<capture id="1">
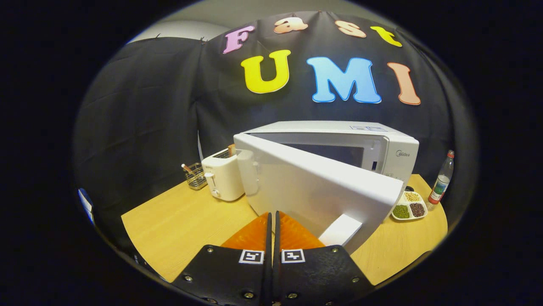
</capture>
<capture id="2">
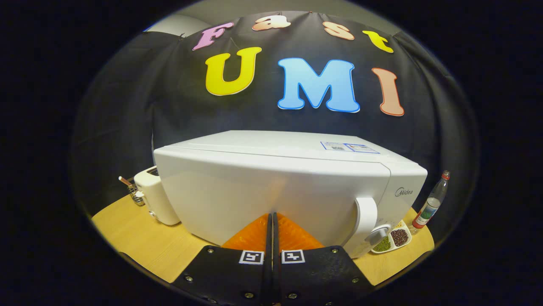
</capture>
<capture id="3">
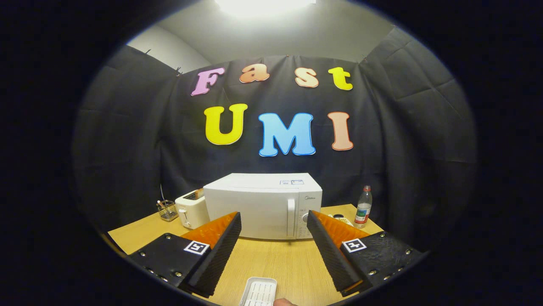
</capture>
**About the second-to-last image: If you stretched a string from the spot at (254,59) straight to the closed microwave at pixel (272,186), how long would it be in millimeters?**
About 656 millimeters apart.

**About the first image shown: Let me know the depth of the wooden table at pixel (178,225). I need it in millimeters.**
That's 297 millimeters.

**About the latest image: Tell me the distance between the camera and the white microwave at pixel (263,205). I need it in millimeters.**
Depth: 395 millimeters.

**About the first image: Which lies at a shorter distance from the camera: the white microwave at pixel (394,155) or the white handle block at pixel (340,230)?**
The white handle block is closer to the camera.

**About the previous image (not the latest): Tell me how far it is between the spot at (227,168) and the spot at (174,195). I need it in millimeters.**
Looks like 138 millimeters.

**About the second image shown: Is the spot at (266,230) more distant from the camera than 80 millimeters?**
yes

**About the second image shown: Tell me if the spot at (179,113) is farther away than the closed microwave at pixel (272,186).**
yes

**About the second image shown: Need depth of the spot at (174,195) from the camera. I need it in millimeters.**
Looks like 174 millimeters.

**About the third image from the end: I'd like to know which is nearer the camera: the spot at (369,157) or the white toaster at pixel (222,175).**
That would be the spot at (369,157).

